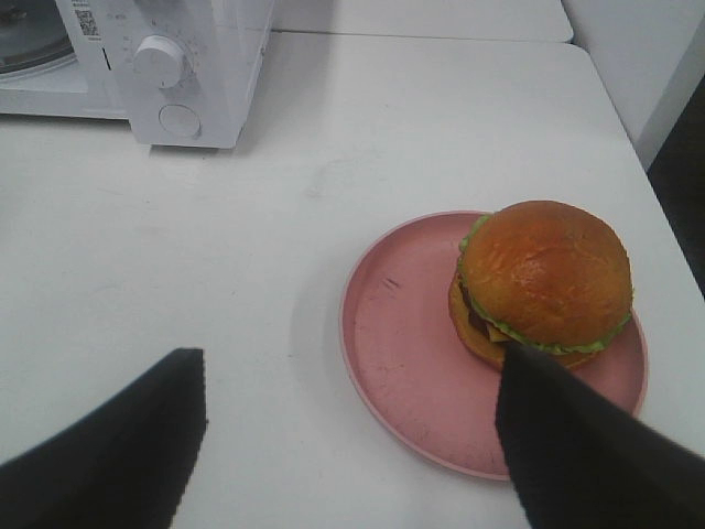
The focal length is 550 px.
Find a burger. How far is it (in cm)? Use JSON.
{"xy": [545, 276], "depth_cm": 31.9}
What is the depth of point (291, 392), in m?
0.378
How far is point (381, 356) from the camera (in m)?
0.390
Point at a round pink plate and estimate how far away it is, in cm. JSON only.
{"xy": [403, 365], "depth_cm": 38.7}
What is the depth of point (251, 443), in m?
0.355
